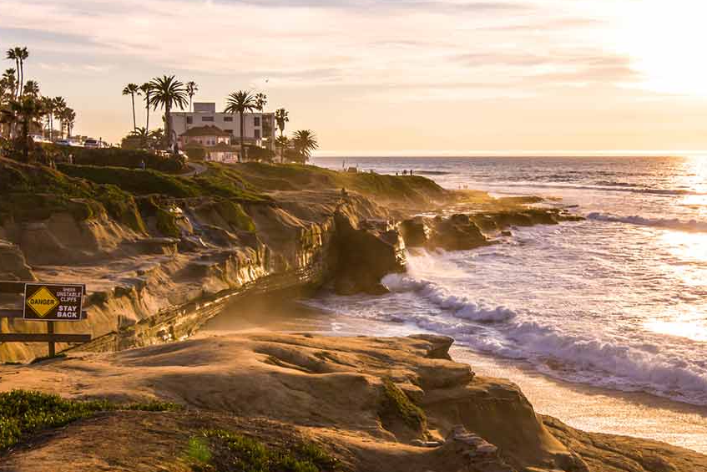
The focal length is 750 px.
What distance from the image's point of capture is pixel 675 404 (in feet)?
68.1

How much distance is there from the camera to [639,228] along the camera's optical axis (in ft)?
250

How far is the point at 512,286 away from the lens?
40969 millimetres

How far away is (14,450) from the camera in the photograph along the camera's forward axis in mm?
8996

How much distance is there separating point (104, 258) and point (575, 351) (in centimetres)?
1813

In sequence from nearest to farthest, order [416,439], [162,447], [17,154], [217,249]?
[162,447] → [416,439] → [217,249] → [17,154]

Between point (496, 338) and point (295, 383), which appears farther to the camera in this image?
point (496, 338)

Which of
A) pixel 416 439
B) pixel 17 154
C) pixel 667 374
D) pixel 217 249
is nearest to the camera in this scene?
pixel 416 439

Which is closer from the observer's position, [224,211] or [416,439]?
[416,439]

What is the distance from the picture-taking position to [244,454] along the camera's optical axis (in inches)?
372

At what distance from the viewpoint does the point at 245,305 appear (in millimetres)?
34250

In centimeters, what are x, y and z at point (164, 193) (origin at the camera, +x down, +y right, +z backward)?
(-238, -1073, -4498)

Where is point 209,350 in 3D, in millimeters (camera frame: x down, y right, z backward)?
(2216, -2742, -14782)

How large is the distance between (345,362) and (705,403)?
1190cm

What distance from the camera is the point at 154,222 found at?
1424 inches

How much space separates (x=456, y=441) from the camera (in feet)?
34.2

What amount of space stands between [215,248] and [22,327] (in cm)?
1517

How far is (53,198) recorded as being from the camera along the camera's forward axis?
31817 millimetres

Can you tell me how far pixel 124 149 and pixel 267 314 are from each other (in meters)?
43.9

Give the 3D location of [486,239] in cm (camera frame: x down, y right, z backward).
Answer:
(31, 1119, -6261)

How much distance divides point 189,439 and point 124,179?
130 feet

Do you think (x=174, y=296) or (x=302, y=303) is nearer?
(x=174, y=296)

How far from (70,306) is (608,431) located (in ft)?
42.7
